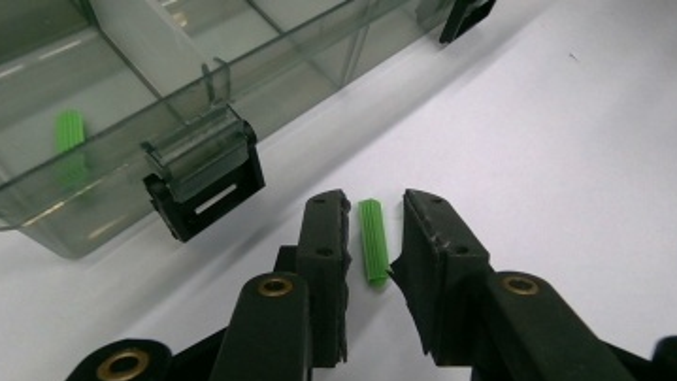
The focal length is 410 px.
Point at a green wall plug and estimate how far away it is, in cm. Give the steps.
Position in the image: (374, 242)
Edge pixels: (369, 198), (380, 286)
Span in the image = sqrt((380 - 369)^2 + (286 - 198)^2) = 89 px
Physical span: about 2.7 cm
Depth = focal length * physical span / span in the image = 410 * 2.7 / 89 = 12.4 cm
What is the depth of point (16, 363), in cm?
9.4
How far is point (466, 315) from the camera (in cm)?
7.8
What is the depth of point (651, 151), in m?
0.164
